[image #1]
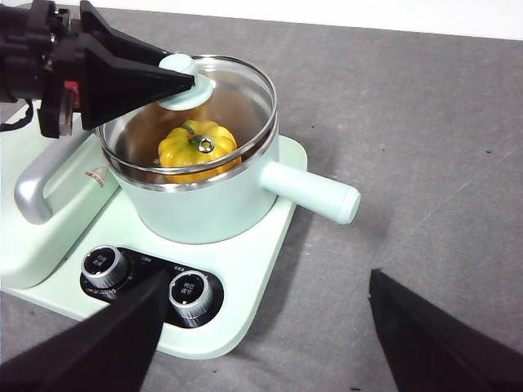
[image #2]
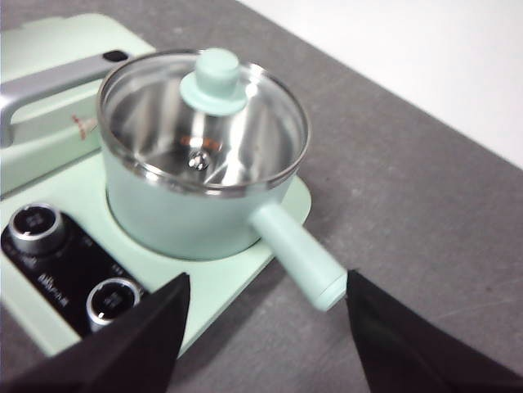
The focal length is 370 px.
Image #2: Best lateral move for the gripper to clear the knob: right.
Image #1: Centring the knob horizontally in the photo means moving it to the right.
